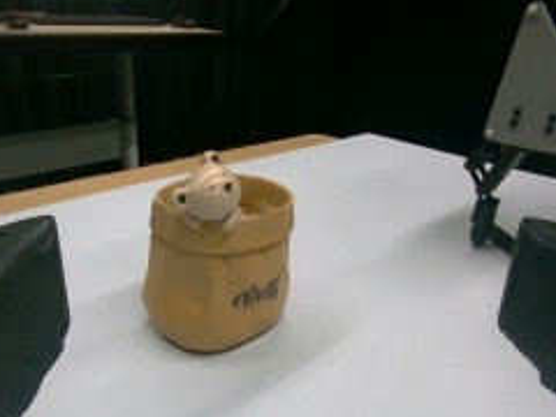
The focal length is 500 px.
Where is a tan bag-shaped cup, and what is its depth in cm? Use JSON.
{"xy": [218, 269], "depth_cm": 25.3}
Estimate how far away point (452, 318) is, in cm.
32.1
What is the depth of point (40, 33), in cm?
117.0
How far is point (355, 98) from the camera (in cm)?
139.5
